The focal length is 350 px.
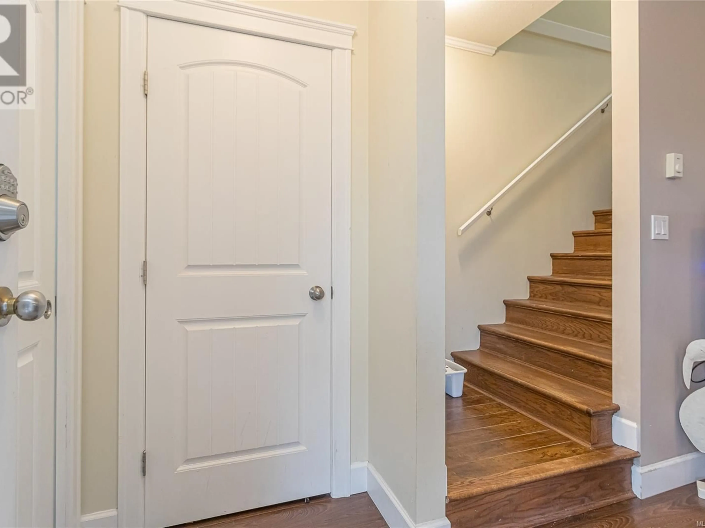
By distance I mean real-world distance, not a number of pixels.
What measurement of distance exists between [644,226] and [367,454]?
5.38ft

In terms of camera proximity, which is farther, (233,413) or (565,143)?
(565,143)

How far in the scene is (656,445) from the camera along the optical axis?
5.50ft

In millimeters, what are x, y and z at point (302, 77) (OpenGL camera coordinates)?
(-223, 816, -1535)

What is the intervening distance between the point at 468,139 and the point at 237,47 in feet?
6.00

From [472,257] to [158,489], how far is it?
2.33 metres

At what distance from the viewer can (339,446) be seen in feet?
5.21

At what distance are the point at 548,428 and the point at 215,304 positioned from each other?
1776mm

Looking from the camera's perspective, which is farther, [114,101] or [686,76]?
[686,76]

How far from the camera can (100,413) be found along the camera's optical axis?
4.20 ft

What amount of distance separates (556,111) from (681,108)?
1.32 metres

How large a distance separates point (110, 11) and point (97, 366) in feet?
4.34

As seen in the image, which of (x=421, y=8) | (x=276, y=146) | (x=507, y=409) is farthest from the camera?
(x=507, y=409)

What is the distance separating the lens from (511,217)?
2.81 meters

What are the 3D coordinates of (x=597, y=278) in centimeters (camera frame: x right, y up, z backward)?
(169, -10, -250)

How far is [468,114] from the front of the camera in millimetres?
2671

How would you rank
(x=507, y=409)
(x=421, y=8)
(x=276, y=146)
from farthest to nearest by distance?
(x=507, y=409), (x=276, y=146), (x=421, y=8)

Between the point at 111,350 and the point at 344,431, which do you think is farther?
the point at 344,431

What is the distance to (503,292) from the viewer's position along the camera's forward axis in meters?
2.79

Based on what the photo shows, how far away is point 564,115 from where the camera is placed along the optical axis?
300 cm

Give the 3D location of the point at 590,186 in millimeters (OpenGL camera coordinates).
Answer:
(2035, 662, -3104)

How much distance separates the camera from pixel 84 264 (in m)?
1.26

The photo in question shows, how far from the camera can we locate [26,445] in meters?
0.93
